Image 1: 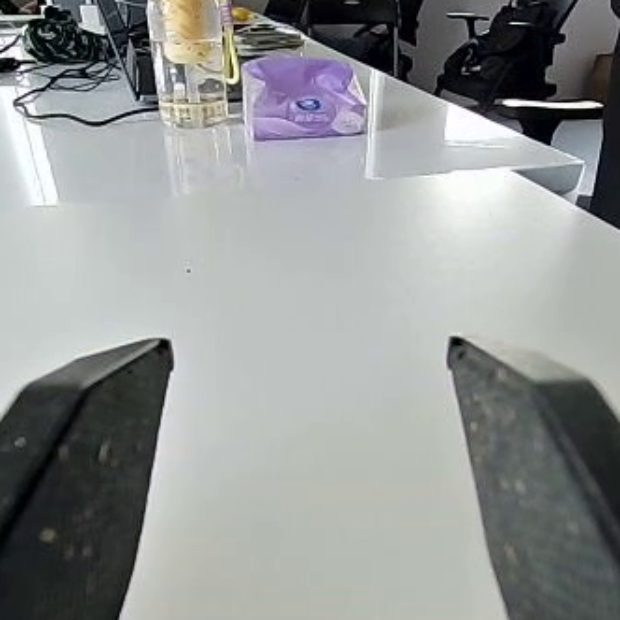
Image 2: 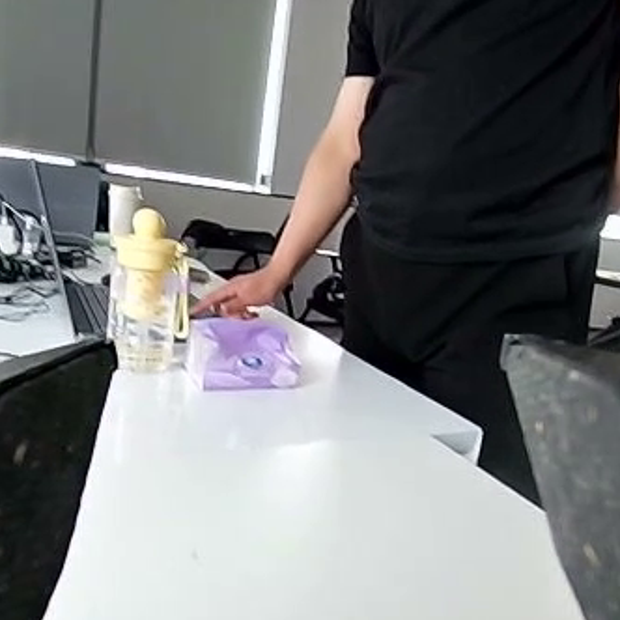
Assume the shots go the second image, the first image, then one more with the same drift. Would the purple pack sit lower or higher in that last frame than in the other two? higher
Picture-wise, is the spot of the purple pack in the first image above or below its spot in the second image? above
